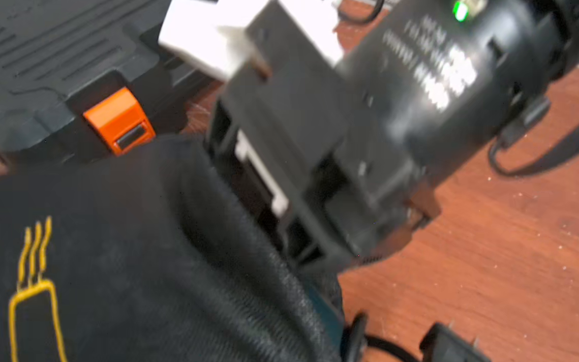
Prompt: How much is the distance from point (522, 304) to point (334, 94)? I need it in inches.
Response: Around 9.0 inches, point to point.

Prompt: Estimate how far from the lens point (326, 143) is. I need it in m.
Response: Looks like 0.090 metres.

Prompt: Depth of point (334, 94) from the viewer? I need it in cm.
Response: Estimated at 9.1 centimetres.

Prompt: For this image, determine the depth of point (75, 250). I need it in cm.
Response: Depth: 15.2 centimetres.

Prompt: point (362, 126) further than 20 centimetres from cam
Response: No

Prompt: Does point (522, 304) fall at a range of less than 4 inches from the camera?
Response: No

